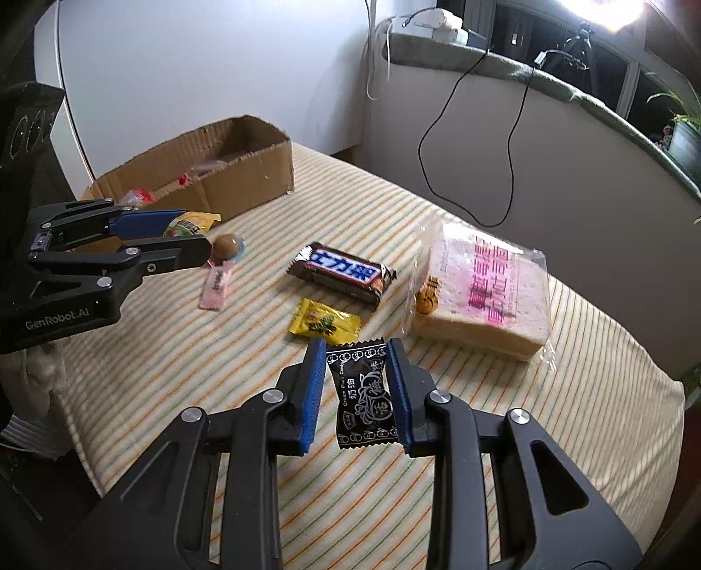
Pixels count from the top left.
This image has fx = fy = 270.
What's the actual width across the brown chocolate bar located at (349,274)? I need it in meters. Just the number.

0.029

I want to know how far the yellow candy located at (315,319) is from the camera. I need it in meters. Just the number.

0.180

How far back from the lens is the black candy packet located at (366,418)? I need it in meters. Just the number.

0.097

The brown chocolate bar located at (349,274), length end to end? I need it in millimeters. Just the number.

74

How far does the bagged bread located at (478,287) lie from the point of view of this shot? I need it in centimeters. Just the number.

17.0

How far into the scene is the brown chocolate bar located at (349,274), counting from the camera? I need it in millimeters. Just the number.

194

